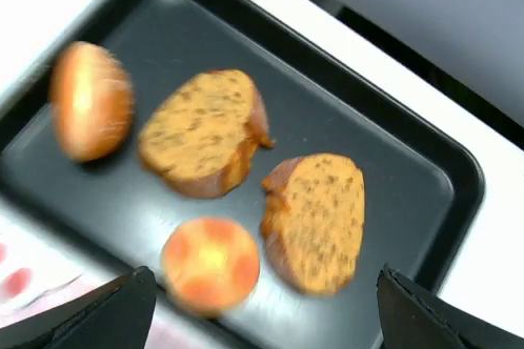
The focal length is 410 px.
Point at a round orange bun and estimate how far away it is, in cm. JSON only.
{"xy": [209, 254], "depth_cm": 26.0}
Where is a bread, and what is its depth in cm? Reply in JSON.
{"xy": [311, 225], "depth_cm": 29.0}
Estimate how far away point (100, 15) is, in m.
0.304
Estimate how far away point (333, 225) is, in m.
0.293
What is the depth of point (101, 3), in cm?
30.6
